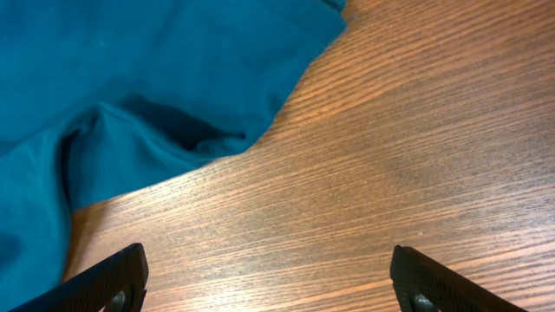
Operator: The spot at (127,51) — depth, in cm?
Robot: Approximately 20.7 cm.
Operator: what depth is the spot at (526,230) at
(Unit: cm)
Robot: Approximately 17.2 cm.
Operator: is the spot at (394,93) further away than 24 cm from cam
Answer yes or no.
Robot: no
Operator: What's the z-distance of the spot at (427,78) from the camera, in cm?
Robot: It's roughly 16.9 cm from the lens.
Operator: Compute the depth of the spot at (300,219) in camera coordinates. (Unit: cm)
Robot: It's 20.1 cm away.
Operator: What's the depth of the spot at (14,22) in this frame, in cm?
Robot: The camera is 22.2 cm from the spot at (14,22).
